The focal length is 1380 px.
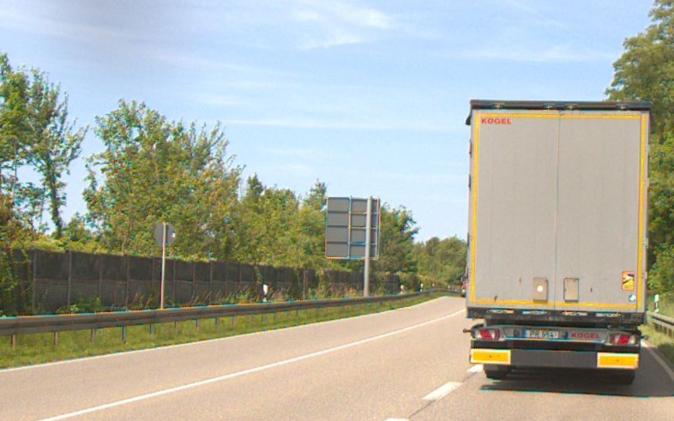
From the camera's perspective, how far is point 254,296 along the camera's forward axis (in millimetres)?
49248

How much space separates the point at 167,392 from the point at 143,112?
2779cm

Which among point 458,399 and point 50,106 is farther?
point 50,106

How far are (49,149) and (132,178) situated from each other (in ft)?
13.5

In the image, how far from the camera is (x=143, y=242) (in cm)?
4456

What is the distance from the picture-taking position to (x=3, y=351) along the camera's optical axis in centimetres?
2469

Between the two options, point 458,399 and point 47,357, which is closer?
point 458,399

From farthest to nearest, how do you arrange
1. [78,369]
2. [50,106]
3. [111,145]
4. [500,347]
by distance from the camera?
[50,106], [111,145], [78,369], [500,347]

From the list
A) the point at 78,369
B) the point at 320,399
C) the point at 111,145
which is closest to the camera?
the point at 320,399

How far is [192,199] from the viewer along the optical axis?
165 ft

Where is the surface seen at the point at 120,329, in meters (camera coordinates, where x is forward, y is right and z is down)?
(31.73, -4.96, 2.60)

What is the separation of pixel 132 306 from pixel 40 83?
60.8 ft

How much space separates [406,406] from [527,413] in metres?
1.51

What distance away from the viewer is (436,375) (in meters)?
22.7

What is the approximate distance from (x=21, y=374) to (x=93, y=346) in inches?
239

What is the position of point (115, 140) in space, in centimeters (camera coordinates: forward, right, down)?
(4600, -731, -221)

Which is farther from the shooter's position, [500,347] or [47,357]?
[47,357]

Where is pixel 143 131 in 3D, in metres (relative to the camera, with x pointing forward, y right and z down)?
(46.12, -6.41, -2.48)

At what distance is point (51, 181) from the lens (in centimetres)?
4609

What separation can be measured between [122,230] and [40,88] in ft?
18.9

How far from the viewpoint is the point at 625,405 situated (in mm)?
17936

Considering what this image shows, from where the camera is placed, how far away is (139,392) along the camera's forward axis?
1905 cm

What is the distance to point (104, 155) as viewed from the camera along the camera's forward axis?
156 feet
